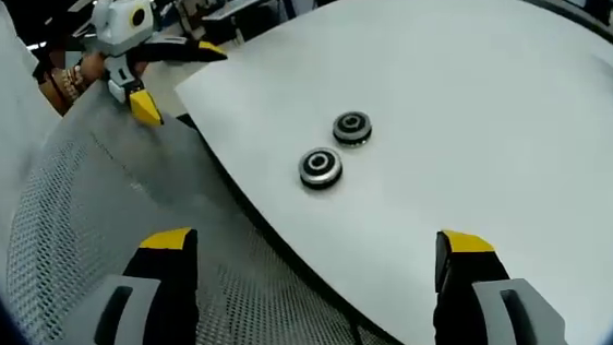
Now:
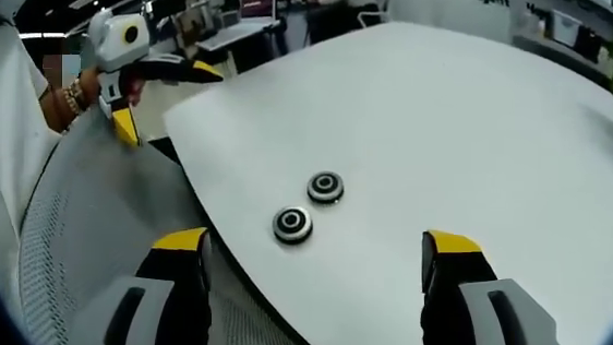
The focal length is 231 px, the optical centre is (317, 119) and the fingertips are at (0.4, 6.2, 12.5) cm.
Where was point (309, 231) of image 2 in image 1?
[338, 173]
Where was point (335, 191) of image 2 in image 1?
[362, 131]
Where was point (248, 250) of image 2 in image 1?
[272, 201]
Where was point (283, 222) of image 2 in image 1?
[309, 164]
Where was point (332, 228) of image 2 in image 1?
[361, 171]
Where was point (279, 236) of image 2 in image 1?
[306, 180]
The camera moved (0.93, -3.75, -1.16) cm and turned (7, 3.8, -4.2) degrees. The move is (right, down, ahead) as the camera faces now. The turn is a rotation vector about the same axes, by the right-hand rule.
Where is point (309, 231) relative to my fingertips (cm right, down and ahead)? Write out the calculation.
Match in image 1: (338, 173)
Lens distortion: too large to triangulate
Depth by eye ≈ 22.5 cm
Right of the camera ≈ -0.8 cm
Down from the camera ≈ 11.9 cm
Offset = (right, down, depth) - fingertips = (-0.8, 11.9, 22.5) - (0.4, 6.2, 12.5) = (-1.2, 5.7, 10.0) cm
Between the fingers? no
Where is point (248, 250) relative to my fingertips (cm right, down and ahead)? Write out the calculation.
Match in image 1: (272, 201)
Lens distortion: too large to triangulate
Depth by eye ≈ 21.6 cm
Right of the camera ≈ -7.6 cm
Down from the camera ≈ 14.3 cm
Offset = (right, down, depth) - fingertips = (-7.6, 14.3, 21.6) - (0.4, 6.2, 12.5) = (-8.0, 8.1, 9.1) cm
Between the fingers? no
